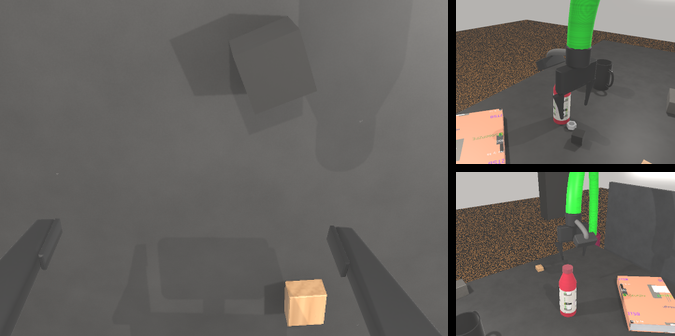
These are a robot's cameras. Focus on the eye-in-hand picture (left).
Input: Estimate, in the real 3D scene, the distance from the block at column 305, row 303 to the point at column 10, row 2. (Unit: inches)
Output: Straight line: 10.1 inches.
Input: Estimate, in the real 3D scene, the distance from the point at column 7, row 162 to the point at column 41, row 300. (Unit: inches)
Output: Straight line: 4.7 inches.
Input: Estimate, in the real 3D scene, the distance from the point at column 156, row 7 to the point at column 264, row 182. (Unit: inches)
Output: Straight line: 4.7 inches.
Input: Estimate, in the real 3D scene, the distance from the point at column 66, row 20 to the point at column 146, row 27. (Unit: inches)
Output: Straight line: 1.6 inches.
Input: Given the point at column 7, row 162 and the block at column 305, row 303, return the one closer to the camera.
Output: Going with the point at column 7, row 162.
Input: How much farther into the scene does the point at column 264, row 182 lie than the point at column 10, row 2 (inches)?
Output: Roughly 2.5 inches.
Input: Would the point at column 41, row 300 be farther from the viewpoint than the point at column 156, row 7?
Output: Yes
